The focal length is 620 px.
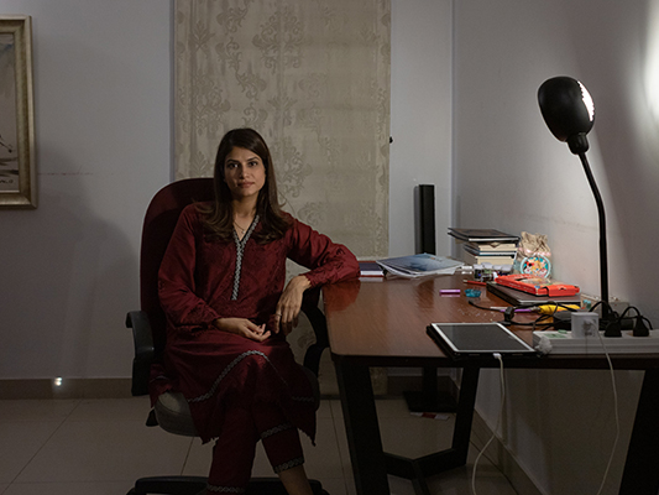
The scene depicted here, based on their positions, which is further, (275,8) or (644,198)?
(275,8)

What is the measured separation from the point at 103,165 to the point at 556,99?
90.7 inches

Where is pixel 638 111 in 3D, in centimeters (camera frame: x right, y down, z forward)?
(71, -31, 144)

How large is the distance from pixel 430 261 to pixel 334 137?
1026mm

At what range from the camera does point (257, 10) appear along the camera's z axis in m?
2.95

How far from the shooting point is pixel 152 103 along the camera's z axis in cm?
299

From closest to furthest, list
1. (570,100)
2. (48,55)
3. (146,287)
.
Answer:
(570,100)
(146,287)
(48,55)

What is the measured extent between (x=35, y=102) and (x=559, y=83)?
252 centimetres

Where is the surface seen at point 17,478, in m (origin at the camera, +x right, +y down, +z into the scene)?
(-1.11, 0.82, 2.20)

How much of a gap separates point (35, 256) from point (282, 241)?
5.30 feet

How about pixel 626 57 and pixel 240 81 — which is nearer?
pixel 626 57

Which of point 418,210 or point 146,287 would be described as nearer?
point 146,287

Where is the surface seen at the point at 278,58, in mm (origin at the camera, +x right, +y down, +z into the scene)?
(-242, -900, 2966)

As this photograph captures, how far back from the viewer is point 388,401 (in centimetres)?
301

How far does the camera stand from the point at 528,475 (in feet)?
6.76

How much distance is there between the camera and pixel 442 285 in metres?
1.92

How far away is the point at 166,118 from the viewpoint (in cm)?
300

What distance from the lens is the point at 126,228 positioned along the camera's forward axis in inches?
119

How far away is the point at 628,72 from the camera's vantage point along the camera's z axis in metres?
1.48

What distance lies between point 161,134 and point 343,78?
92 centimetres

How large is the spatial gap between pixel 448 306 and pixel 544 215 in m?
0.63

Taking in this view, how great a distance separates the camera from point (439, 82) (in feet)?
10.1

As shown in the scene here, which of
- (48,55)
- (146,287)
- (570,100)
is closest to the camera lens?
(570,100)
